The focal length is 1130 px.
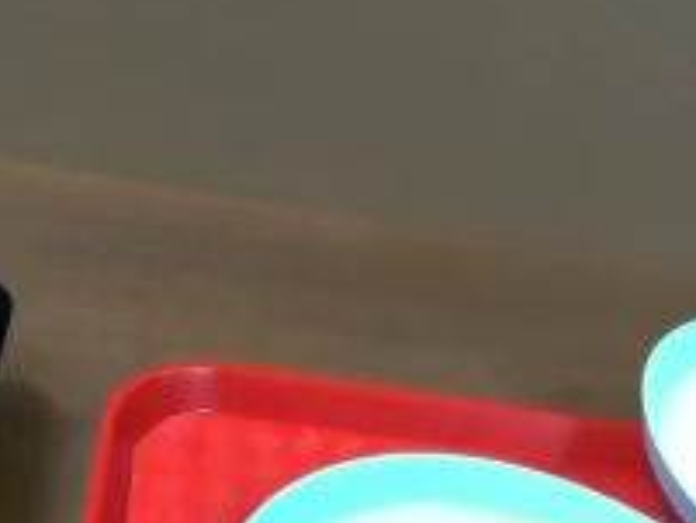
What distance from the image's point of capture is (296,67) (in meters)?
0.590

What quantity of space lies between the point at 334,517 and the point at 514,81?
31.3 cm

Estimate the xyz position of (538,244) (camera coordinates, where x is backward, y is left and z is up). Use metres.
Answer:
(-0.648, -0.107, 0.009)

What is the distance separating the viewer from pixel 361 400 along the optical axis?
43.3 cm

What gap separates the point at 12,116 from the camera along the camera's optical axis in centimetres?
58.4

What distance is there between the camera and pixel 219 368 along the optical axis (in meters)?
0.426

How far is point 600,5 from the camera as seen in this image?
1.949ft

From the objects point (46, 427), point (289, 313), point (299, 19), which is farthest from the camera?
point (299, 19)

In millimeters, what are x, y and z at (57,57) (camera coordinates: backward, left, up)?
(-573, 149, 104)

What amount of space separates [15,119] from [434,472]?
0.318 m

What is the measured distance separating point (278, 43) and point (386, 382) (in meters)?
0.201

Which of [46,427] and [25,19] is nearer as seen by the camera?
[46,427]

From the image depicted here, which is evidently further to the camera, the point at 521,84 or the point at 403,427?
the point at 521,84

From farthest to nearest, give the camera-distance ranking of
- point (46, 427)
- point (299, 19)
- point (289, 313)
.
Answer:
point (299, 19) > point (289, 313) > point (46, 427)

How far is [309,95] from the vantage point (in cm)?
59.8

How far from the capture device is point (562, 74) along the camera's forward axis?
60.9cm

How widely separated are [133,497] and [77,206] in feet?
0.755

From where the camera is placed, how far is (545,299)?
1.917 feet

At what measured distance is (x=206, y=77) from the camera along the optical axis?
23.11 inches

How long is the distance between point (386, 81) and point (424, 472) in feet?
0.879

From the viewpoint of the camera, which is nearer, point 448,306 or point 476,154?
point 448,306

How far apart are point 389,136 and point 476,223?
7.4 cm

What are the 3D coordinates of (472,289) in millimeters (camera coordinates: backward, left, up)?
(-574, -62, -15)
